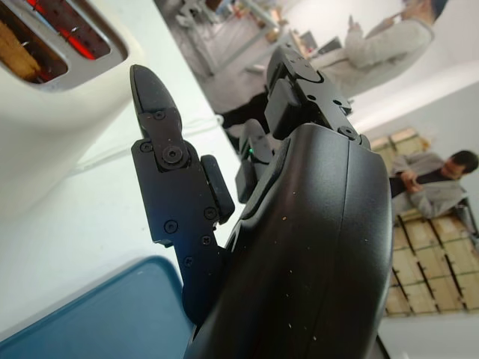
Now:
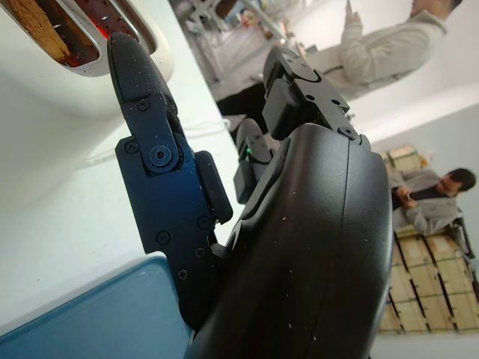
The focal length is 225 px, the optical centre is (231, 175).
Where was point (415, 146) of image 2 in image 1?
[416, 128]
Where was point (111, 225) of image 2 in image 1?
[105, 228]
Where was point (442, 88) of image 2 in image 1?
[442, 67]
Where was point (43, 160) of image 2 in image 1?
[26, 172]
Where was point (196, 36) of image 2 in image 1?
[187, 30]
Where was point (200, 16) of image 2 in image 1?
[191, 10]
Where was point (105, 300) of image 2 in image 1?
[104, 300]
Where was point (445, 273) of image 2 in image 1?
[452, 254]
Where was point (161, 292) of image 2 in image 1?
[159, 290]
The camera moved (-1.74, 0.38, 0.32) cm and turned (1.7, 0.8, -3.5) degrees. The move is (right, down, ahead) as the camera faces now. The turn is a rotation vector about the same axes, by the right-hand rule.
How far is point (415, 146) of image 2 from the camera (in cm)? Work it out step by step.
Match in image 1: (416, 128)
Lens distortion: small
Without the rotation = (416, 128) rotated by (-1.7, -0.8, 3.5) degrees = (412, 146)
Parallax in x = 412 - 415 = -3 px, too small to triangulate
Depth by eye ≈ 289.9 cm
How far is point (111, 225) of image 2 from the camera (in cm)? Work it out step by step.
Match in image 1: (105, 228)
Lens distortion: small
Without the rotation = (105, 228) rotated by (-1.7, -0.8, 3.5) degrees = (97, 228)
Parallax in x = 97 - 111 = -14 px
Pixels from centre = 97 - 231 = -134 px
Depth = (focal length * move right - pixels from centre * move ahead) / parallax = (225 * (-1.74) - (-134) * 0.32) / (-14) = (-391.5 - (-42.88)) / (-14) = -348.62 / (-14) = 24.9 cm
